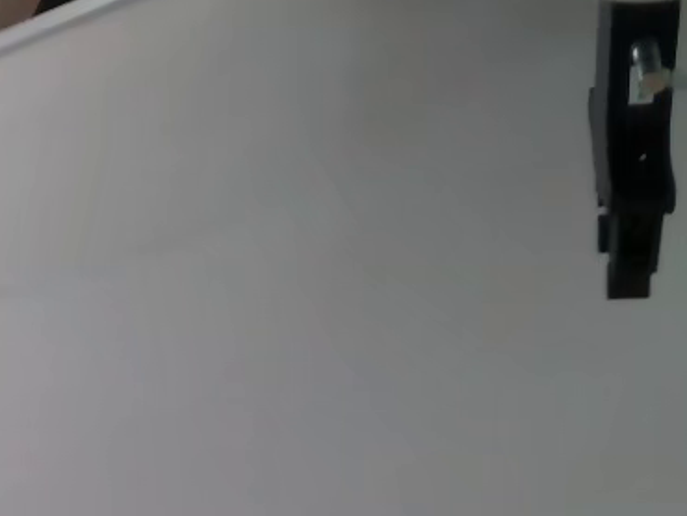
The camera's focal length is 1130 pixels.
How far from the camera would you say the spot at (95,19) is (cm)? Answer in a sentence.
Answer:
From where the picture was taken, the spot at (95,19) is about 145.5 cm away.
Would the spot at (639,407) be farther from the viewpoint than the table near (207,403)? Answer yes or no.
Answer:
no
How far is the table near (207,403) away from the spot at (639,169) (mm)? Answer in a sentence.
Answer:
The direct distance between the table near (207,403) and the spot at (639,169) works out to 417 mm.
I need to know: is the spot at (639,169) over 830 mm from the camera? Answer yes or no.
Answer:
no
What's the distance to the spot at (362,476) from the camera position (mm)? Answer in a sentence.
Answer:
The distance from the camera to the spot at (362,476) is 740 mm.
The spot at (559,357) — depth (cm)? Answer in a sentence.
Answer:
The spot at (559,357) sits 74.2 cm from the camera.
